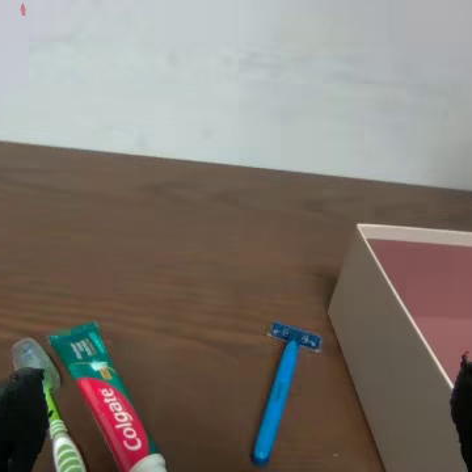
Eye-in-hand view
**Which border of the image, left or right, is farther from the toothpaste?
[A] right
[B] left**
A

**Would taping a card over the left half of the image leave the toothpaste mostly uncovered?
[A] yes
[B] no**
B

